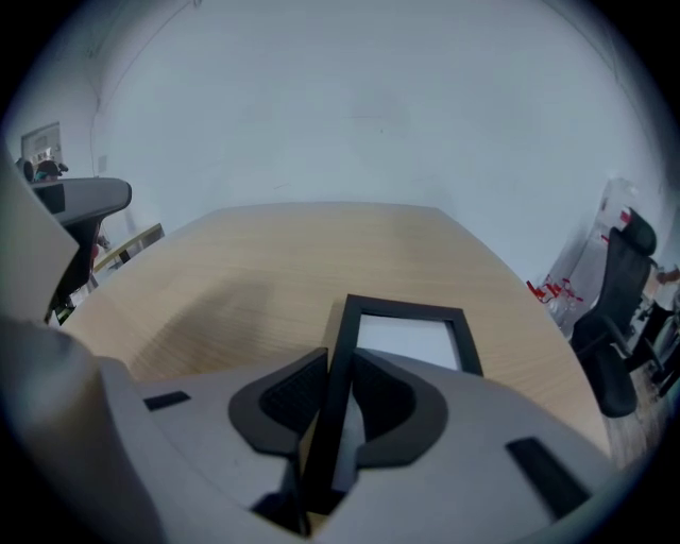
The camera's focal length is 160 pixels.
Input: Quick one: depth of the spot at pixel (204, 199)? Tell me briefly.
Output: 607 millimeters from the camera.
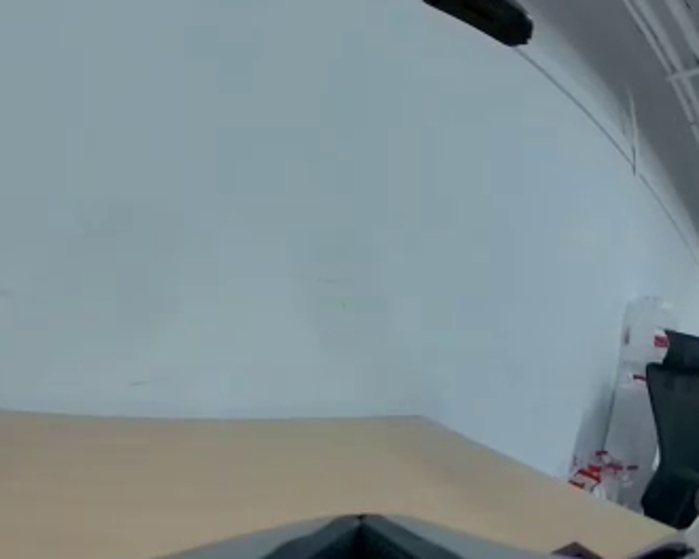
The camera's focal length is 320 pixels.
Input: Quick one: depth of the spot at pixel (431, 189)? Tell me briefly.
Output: 797 millimeters from the camera.
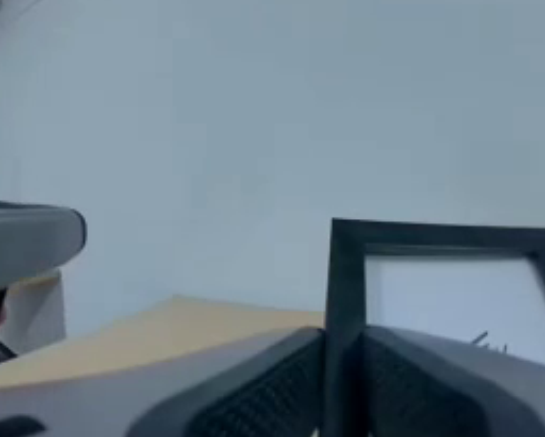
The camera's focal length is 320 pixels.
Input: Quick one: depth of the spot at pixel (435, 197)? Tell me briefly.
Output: 608 millimeters from the camera.
